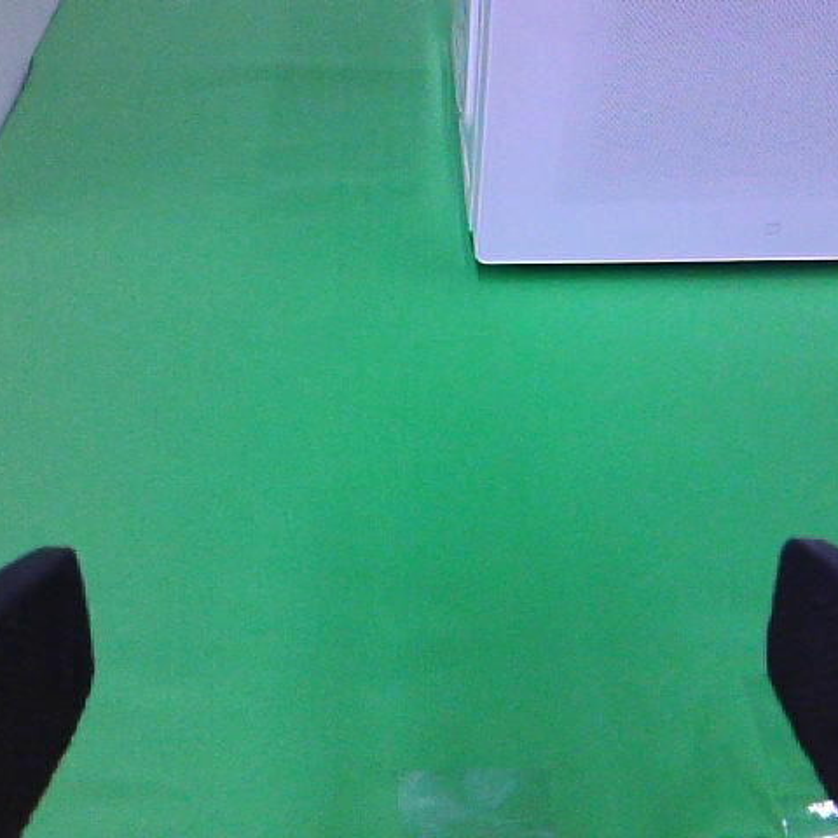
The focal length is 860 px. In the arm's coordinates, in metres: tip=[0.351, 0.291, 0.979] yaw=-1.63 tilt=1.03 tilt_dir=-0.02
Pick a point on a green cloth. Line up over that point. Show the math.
Green cloth: at (426, 524)
Going straight down, the gripper lands: below the image
Error right in the image: about -0.011 m
Error up in the image: about 0.153 m
Image right, in the arm's axes = (cos(yaw), sin(yaw)) = (cos(-1.63), sin(-1.63)) = (-0.059, -0.998)
Image up, in the arm's axes = (-sin(yaw), cos(yaw)) = (0.998, -0.059)
Move = error right * image right + error up * image up = -0.011 * (-0.059, -0.998) + 0.153 * (0.998, -0.059) = (0.153, 0.002) m
Target = tip + move = (0.351, 0.291) + (0.153, 0.002) = (0.504, 0.293) m
Distance to move = sqrt(0.153^2 + 0.002^2) = 0.153 m
Lined up before moving (within 0.02 m)? 0.153 >= 0.02, so no
